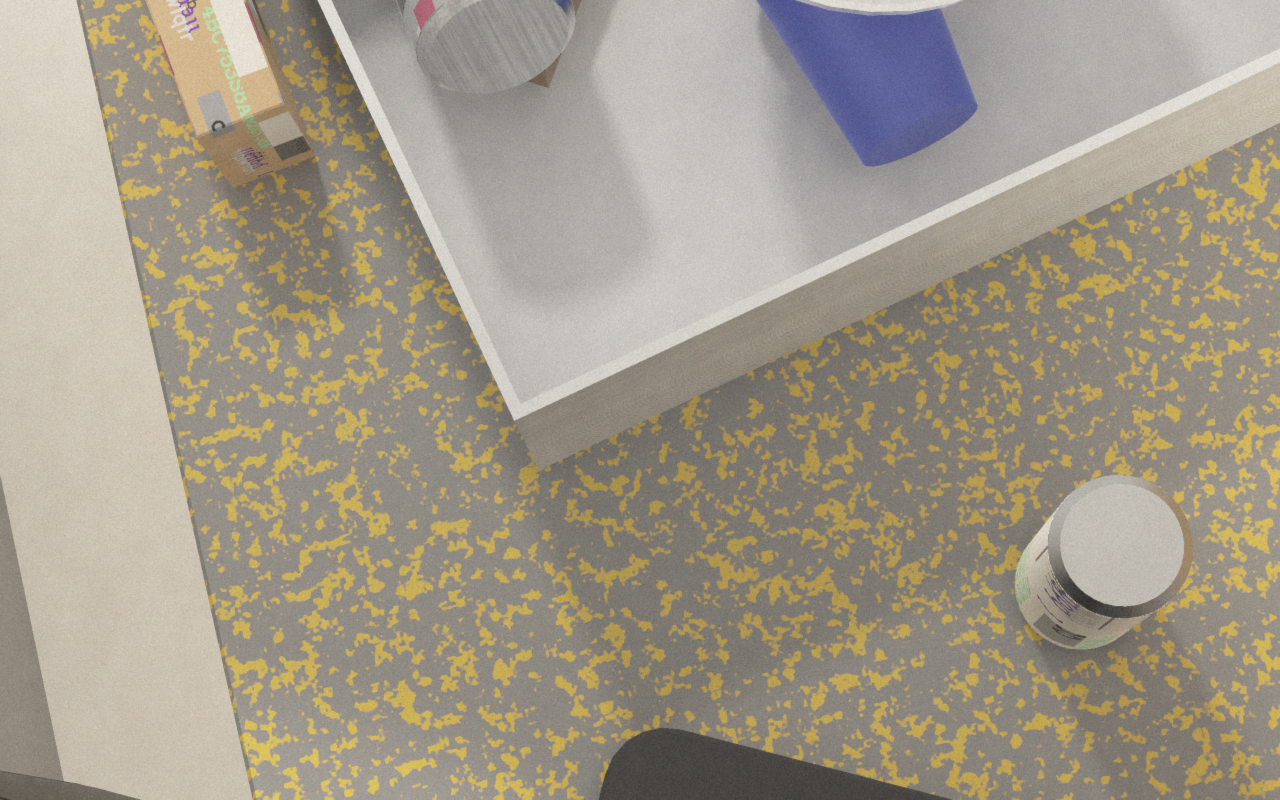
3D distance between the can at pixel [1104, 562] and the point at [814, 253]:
22.2 cm
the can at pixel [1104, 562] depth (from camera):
97.7 cm
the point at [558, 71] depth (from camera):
115.6 cm
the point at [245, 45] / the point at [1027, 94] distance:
33.1 cm
